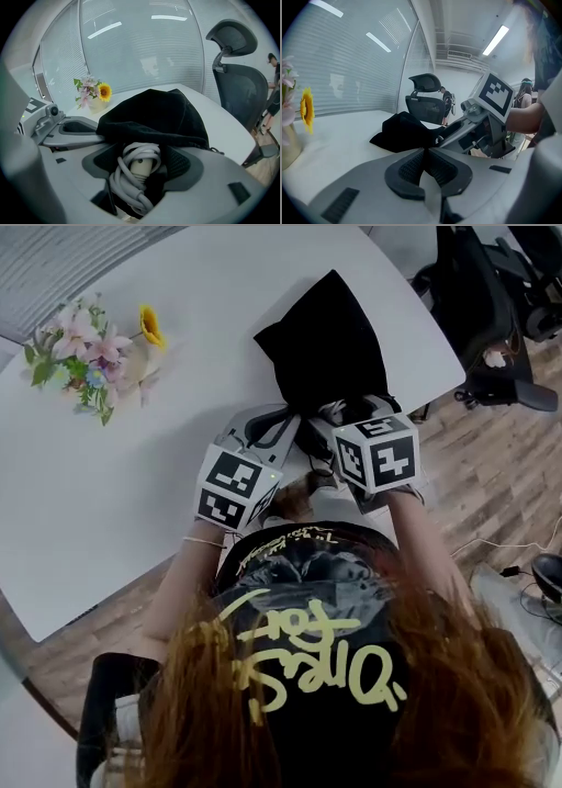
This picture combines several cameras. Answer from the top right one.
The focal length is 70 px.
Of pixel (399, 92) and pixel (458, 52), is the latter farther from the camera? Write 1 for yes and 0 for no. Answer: 1
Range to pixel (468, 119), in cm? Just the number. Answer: 12
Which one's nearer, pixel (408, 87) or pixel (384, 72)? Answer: pixel (384, 72)
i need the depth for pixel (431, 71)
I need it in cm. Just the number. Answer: 234
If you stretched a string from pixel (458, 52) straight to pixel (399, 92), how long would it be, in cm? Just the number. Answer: 281
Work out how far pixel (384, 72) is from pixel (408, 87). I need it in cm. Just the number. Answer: 49
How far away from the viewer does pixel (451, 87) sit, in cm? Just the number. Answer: 286
